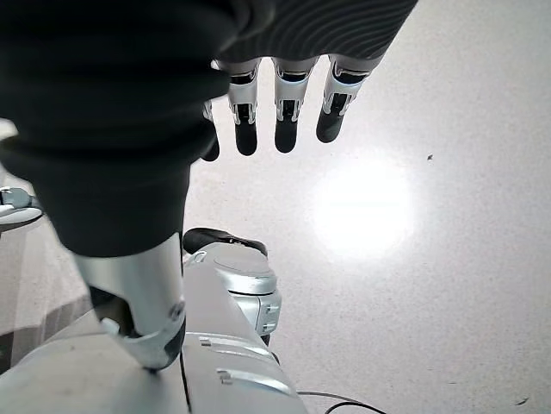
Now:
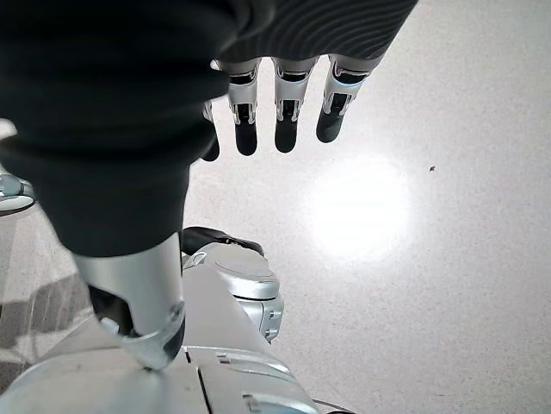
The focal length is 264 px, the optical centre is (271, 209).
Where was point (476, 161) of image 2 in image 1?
[473, 147]
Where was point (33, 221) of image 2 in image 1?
[42, 232]
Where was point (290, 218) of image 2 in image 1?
[292, 215]
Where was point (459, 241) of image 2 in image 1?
[461, 228]
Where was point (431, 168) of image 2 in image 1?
[429, 157]
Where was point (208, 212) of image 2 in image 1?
[211, 213]
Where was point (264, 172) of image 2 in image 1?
[264, 170]
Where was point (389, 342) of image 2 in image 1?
[397, 332]
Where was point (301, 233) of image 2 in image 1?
[304, 228]
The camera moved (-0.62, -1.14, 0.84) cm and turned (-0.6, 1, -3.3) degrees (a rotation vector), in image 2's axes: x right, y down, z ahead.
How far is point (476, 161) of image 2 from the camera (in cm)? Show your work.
Match in image 1: (473, 147)
Lens distortion: small
Without the rotation = (473, 147) rotated by (0.6, -1, 3.3) degrees = (469, 156)
Disparity in x = 469 - 476 = -7 px, too small to triangulate
Estimated depth: about 58.0 cm
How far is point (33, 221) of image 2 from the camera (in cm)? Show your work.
Match in image 1: (42, 232)
Lens distortion: small
Without the rotation = (42, 232) rotated by (0.6, -1, 3.3) degrees = (33, 216)
Disparity in y = 216 - 221 = -5 px, too small to triangulate
Estimated depth: about 59.1 cm
